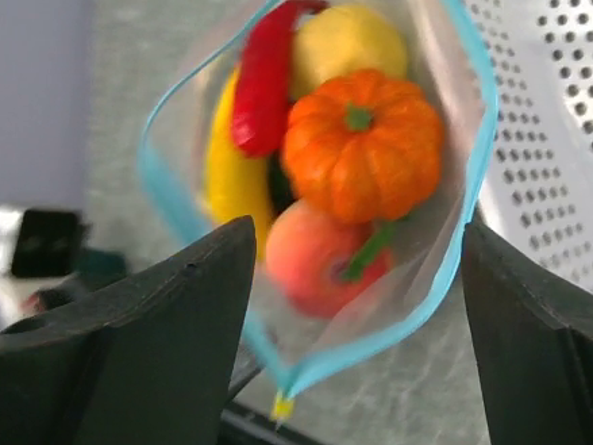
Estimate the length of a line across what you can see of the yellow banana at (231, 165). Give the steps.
True size ≈ 3.9 cm
Edge pixels: (204, 169), (266, 161)
Size in pixels = √((266 − 204)² + (169 − 161)²) = 63 px
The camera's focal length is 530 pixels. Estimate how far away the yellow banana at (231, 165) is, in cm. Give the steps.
Distance = focal length × true size / size in pixels = 530 × 3.9 / 63 = 32.8 cm
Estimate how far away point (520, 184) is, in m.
0.271
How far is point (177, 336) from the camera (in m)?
0.096
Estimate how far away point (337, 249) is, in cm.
27.3
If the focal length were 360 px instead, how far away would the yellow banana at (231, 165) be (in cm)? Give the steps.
Distance = focal length × true size / size in pixels = 360 × 3.9 / 63 = 22.3 cm
